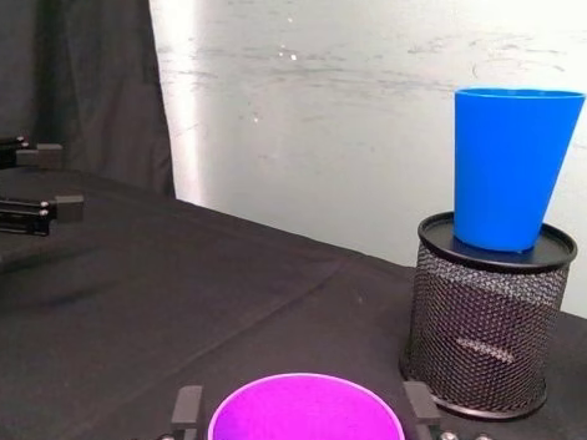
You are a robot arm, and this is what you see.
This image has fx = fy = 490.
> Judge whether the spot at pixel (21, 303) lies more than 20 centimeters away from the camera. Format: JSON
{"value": true}
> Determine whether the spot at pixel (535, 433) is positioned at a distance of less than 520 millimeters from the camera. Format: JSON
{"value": true}
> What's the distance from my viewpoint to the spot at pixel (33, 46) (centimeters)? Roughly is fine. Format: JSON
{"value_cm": 76}
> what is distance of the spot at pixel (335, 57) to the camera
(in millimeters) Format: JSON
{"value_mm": 797}
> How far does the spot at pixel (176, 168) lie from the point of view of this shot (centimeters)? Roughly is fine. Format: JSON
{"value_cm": 110}
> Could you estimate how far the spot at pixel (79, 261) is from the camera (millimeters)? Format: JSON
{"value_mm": 473}
